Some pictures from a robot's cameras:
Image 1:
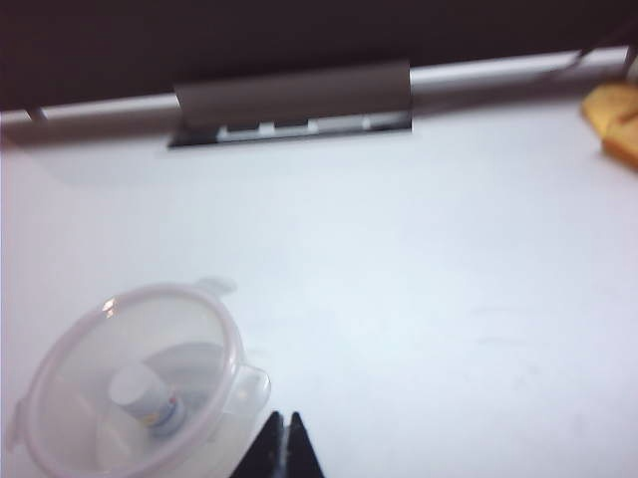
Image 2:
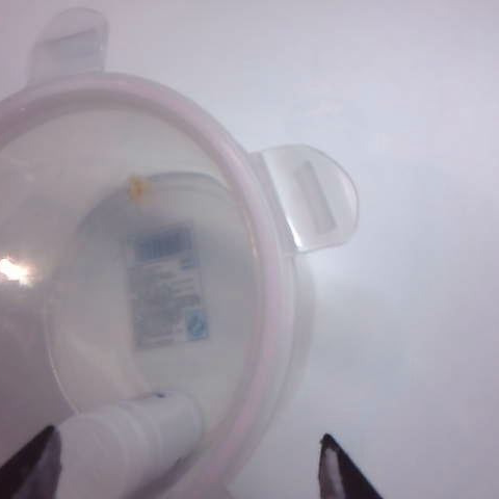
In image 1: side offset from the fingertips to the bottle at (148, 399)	Left by 0.126 meters
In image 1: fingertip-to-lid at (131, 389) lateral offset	Left by 0.138 meters
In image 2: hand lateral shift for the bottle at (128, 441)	Left by 0.027 meters
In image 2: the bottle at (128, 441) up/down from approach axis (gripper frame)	Down by 0.059 meters
